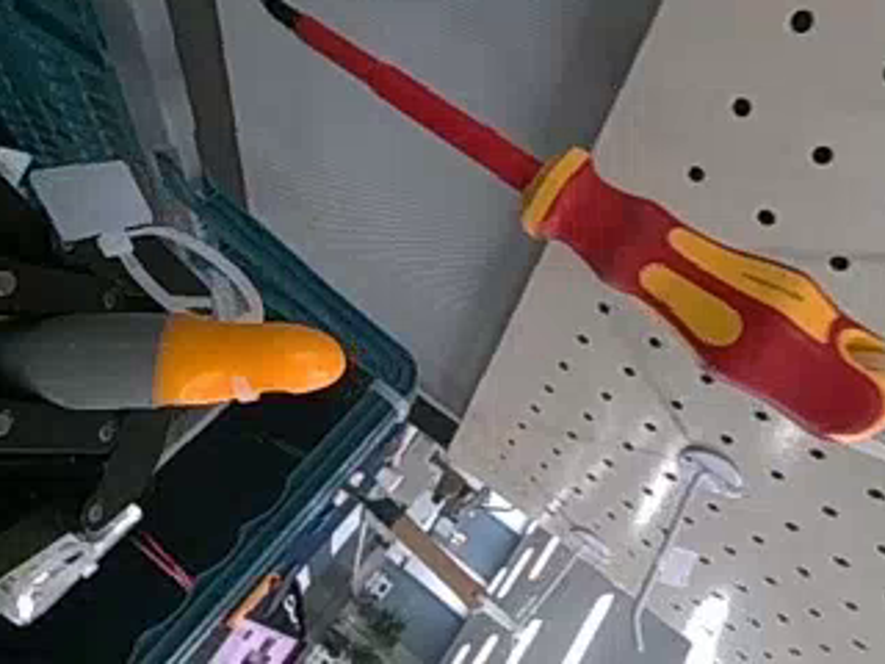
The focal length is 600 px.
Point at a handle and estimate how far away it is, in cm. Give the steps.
Position in the image: (759, 319)
Endpoints: (688, 338), (743, 252)
Apparent size = sqrt((743 - 688)^2 + (338 - 252)^2) = 102 px
True size: about 2.4 cm
Depth = focal length * true size / apparent size = 600 * 2.4 / 102 = 14.1 cm
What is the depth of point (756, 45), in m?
0.179
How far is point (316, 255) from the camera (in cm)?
49.7
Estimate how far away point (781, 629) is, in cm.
38.6
